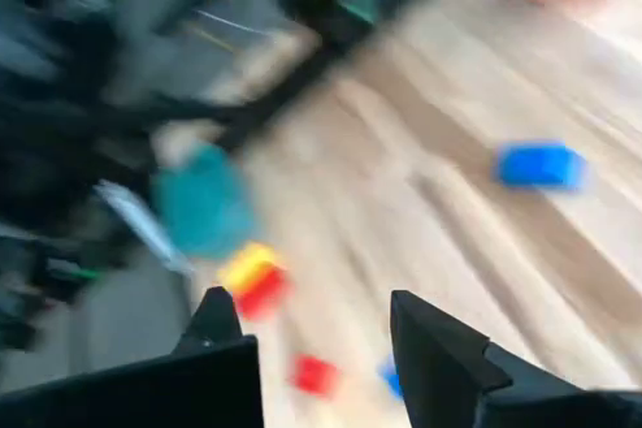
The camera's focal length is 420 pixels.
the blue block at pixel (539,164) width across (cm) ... 4
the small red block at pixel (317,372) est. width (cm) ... 4
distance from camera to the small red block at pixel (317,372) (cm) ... 40
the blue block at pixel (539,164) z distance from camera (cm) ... 36
